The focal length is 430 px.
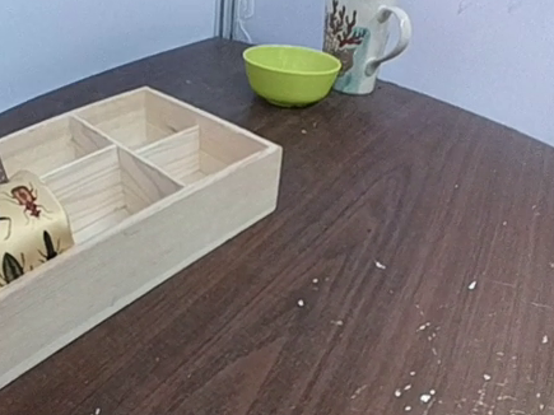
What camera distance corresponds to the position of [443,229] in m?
0.325

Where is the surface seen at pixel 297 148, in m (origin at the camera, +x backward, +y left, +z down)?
(-0.406, -0.019, -0.056)

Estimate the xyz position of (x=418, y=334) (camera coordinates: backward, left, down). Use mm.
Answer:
(-237, -84, 74)

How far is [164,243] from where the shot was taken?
239 mm

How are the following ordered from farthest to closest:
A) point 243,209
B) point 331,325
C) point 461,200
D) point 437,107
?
1. point 437,107
2. point 461,200
3. point 243,209
4. point 331,325

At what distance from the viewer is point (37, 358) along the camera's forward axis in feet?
0.626

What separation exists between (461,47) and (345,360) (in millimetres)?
551

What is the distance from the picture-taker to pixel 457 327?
0.243 metres

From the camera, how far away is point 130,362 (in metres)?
0.203

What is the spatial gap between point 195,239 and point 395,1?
1.323 feet

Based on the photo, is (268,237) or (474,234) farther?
(474,234)

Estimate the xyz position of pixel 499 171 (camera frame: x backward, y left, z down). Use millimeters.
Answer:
(-424, -242, -42)

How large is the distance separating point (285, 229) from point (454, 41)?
47.6 centimetres

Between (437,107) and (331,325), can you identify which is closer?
(331,325)

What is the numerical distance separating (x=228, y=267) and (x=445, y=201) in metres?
0.205

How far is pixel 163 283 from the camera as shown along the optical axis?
25.0cm

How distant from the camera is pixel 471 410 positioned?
19.5 centimetres

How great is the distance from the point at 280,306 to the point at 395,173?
7.78 inches

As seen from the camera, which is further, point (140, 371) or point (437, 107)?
point (437, 107)

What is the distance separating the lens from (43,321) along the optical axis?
0.610ft

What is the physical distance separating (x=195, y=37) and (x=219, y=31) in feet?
0.209

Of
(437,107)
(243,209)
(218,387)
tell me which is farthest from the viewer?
(437,107)

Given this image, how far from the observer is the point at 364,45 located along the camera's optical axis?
502 millimetres
